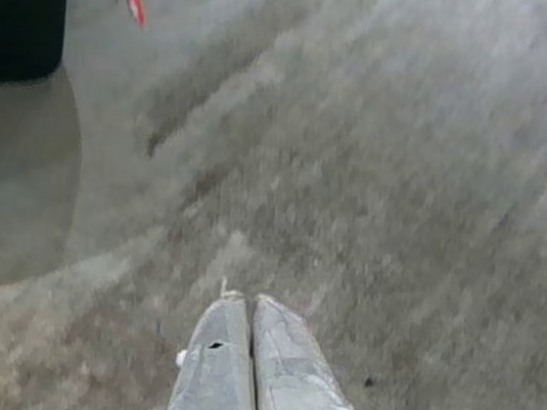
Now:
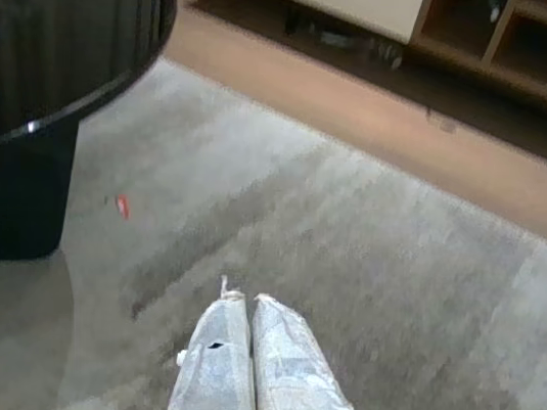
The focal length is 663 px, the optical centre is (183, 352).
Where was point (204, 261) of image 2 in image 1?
[234, 80]
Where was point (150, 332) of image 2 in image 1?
[170, 172]
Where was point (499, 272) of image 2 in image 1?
out of view
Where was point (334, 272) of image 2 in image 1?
[389, 92]
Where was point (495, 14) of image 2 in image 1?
out of view
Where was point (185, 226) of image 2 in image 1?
[211, 33]
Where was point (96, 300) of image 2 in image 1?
[106, 132]
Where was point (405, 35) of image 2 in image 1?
out of view
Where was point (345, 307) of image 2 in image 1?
[398, 138]
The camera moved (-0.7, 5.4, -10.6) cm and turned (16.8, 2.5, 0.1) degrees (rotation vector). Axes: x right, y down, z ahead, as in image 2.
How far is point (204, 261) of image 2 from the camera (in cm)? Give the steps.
In image 1: (234, 80)
Lens distortion: small
With the camera's turn undone = (234, 80) rotated by (-16.8, -2.5, -0.1) degrees = (202, 288)
Disparity in y = 288 - 261 = 27 px
Pixels from centre = 288 - 352 = -64 px
Depth = (focal length * move down - pixels from centre * move ahead) / disparity = (663 * 5.4 - (-64) * (-10.6)) / 27 = (3580.2 - 678.4) / 27 = 2901.8 / 27 = 107.5 cm
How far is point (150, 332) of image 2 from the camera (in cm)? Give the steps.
In image 1: (170, 172)
Lens distortion: small
With the camera's turn undone = (170, 172) rotated by (-16.8, -2.5, -0.1) degrees = (142, 371)
Disparity in y = 371 - 332 = 39 px
Pixels from centre = 371 - 352 = 19 px
Depth = (focal length * move down - pixels from centre * move ahead) / disparity = (663 * 5.4 - 19 * (-10.6)) / 39 = (3580.2 - (-201.4)) / 39 = 3781.6 / 39 = 97.0 cm
